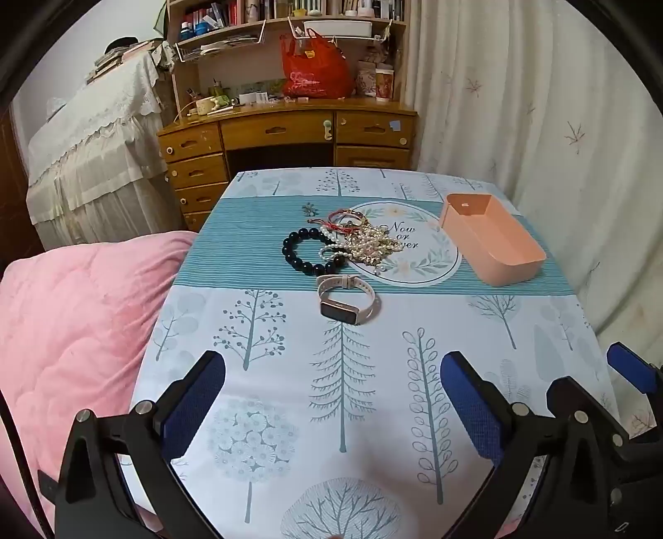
Q: Which is nearer to us in this shot, the point at <302, 462> or the point at <441, 295>?
A: the point at <302, 462>
B: the point at <441, 295>
A: A: the point at <302, 462>
Q: Determine whether the point at <325, 362> is positioned at a distance of less than 50 cm from the camera.
A: Yes
B: No
A: A: Yes
Q: From this vantage point, how far off is the point at <153, 137>?
A: 91 cm
B: 41 cm
C: 61 cm
D: 28 cm
A: A: 91 cm
Q: Along the viewing direction, how far away is the point at <231, 412>?
A: 42 cm
B: 85 cm
C: 21 cm
A: C: 21 cm
Q: Can you tell how far the point at <442, 328> is from the camera?
A: 7 cm
B: 13 cm
C: 27 cm
D: 55 cm
A: C: 27 cm
Q: Estimate depth: the point at <415, 255>.
A: 17 cm
B: 8 cm
C: 35 cm
A: C: 35 cm
Q: Estimate, in the real 3D scene, the distance from the point at <231, 412> to the point at <153, 137>.
A: 136 cm
B: 85 cm
C: 216 cm
D: 54 cm
A: A: 136 cm
